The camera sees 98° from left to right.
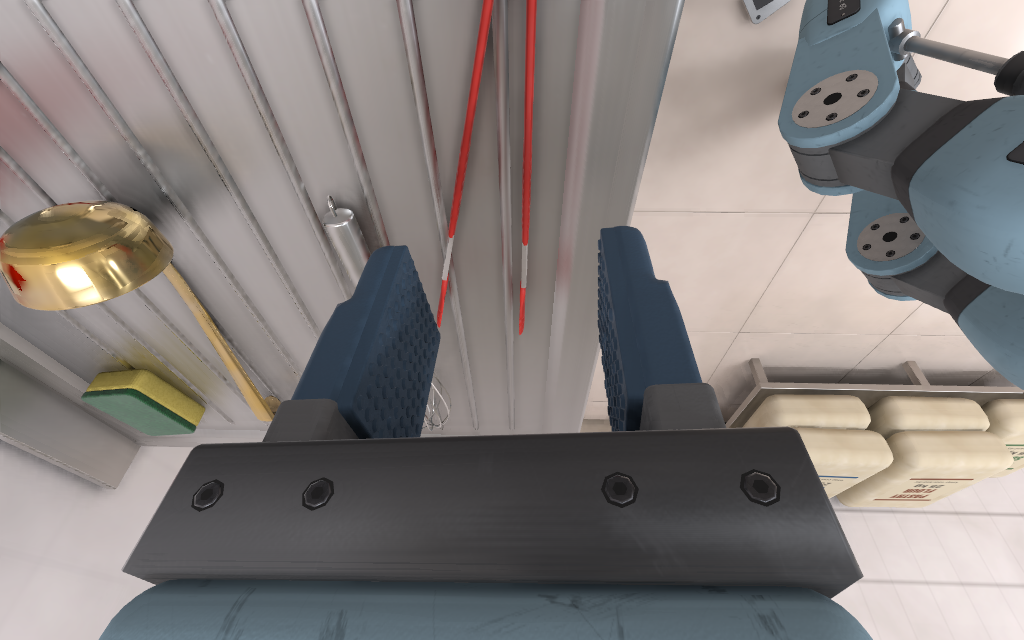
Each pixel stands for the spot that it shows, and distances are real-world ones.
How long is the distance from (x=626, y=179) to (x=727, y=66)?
3.385 ft

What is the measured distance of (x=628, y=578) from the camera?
0.053m

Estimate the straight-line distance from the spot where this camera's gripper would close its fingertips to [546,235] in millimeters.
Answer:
197

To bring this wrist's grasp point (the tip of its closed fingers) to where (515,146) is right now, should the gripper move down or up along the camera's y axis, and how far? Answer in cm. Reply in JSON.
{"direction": "up", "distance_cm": 9.4}

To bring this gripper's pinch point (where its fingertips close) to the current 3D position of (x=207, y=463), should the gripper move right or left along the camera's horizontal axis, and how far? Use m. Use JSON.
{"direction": "left", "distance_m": 0.048}

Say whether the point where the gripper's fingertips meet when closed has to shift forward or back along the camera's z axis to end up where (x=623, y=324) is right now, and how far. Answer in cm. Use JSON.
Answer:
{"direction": "back", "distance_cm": 4.1}

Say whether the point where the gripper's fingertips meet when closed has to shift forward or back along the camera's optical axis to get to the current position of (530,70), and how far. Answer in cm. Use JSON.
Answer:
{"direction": "forward", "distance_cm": 7.8}

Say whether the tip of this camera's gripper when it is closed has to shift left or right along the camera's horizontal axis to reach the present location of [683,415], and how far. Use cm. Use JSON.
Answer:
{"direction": "right", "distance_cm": 2.8}

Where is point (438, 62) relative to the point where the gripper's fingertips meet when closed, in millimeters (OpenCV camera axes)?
(-38, -124, 101)

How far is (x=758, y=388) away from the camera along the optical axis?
1.889m

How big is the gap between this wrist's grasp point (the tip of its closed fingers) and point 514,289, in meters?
0.234

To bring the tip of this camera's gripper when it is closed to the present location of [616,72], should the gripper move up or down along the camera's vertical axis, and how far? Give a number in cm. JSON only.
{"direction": "up", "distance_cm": 11.6}

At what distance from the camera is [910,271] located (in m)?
0.734

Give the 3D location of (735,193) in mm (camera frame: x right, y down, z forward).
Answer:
(661, -374, 1325)

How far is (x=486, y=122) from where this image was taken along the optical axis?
0.841ft

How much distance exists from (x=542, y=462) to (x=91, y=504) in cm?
77.8

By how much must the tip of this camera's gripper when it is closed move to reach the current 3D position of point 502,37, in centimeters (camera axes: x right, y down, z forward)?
(-0.4, -12.9, 8.9)

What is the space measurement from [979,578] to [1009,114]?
259.4cm

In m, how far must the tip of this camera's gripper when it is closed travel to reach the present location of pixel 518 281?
0.227

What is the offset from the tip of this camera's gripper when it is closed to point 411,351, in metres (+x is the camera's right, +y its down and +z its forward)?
(-0.026, 0.017, -0.012)
